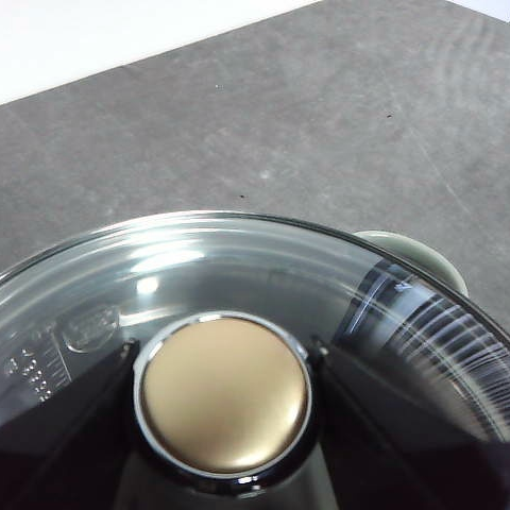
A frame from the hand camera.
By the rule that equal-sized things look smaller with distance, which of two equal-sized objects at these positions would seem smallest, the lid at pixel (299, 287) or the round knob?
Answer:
The lid.
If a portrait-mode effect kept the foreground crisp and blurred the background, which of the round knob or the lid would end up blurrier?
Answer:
The lid.
